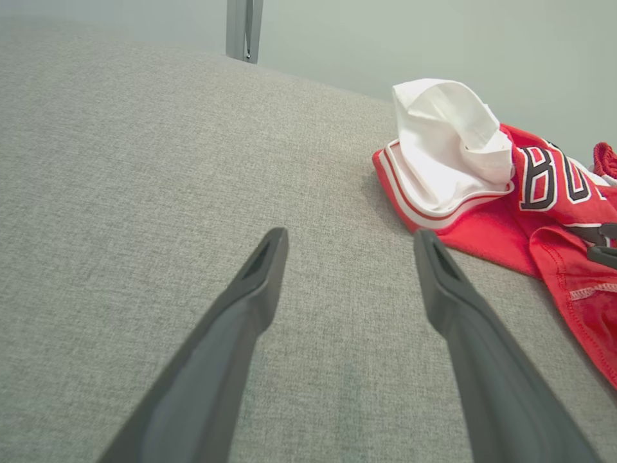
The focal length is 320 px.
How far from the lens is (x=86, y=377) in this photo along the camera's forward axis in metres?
0.13

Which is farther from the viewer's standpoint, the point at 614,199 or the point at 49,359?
the point at 614,199

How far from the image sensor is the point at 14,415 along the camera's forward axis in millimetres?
124

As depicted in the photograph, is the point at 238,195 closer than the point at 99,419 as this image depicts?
No

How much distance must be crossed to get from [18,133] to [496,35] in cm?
72.9

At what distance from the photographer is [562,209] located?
19.7 centimetres

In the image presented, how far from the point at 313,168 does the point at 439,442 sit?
17.9 cm

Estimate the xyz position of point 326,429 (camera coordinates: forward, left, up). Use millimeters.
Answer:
(137, -8, -86)

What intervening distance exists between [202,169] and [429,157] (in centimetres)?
14.6

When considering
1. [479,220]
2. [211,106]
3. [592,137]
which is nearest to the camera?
[479,220]

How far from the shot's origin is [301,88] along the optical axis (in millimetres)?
343

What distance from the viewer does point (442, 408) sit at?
0.486 feet

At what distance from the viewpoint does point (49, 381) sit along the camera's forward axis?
5.16 inches

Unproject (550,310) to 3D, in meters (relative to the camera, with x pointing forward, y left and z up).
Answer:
(0.191, -0.159, -0.053)

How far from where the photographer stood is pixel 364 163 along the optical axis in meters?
0.25

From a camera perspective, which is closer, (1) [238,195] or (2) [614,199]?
(1) [238,195]

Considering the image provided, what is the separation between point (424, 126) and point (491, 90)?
603mm

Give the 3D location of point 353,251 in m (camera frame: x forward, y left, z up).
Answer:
(0.189, -0.028, -0.012)

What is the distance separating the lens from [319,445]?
0.13 metres

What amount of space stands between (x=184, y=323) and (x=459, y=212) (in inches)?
7.17

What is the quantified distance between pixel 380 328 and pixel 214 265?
0.09 metres

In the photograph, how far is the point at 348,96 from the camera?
14.17 inches

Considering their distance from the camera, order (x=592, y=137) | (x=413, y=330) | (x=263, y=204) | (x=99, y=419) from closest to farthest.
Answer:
1. (x=99, y=419)
2. (x=413, y=330)
3. (x=263, y=204)
4. (x=592, y=137)
